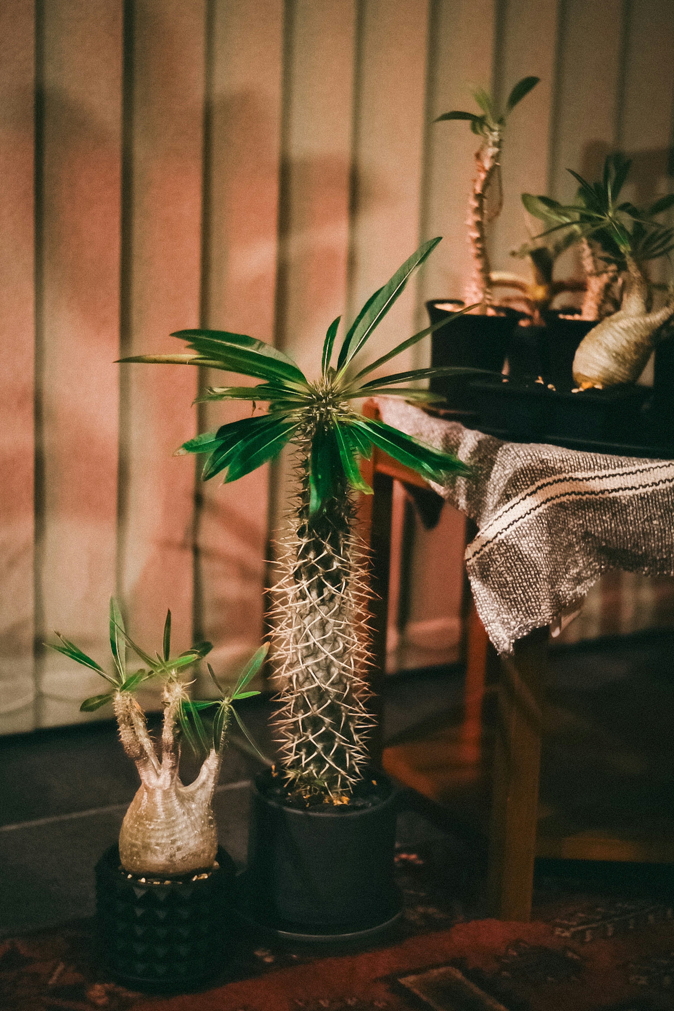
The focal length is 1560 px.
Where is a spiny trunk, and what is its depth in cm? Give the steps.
Pixel: (322, 649)
Edge pixels: (301, 464), (325, 798)
Apparent span = √((325 - 301)² + (798 - 464)²) = 335 px
Physical span ≈ 33.4 cm
Distance from the camera = focal length × physical span / apparent span = 1560 × 33.4 / 335 = 155.5 cm
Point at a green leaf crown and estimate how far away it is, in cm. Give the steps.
Pixel: (313, 401)
Edge pixels: (122, 359), (456, 371)
Apparent span = √((456 - 122)² + (371 - 359)²) = 334 px
Physical span ≈ 31.9 cm
Distance from the camera = focal length × physical span / apparent span = 1560 × 31.9 / 334 = 149.0 cm
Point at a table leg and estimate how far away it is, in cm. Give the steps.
Pixel: (517, 777)
Edge pixels: (507, 919), (532, 632)
Apparent span = √((532 - 507)² + (919 - 632)²) = 288 px
Physical span ≈ 29.6 cm
Distance from the camera = focal length × physical span / apparent span = 1560 × 29.6 / 288 = 160.3 cm
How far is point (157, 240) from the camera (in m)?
2.03
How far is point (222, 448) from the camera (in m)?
1.47
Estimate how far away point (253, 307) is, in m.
2.12
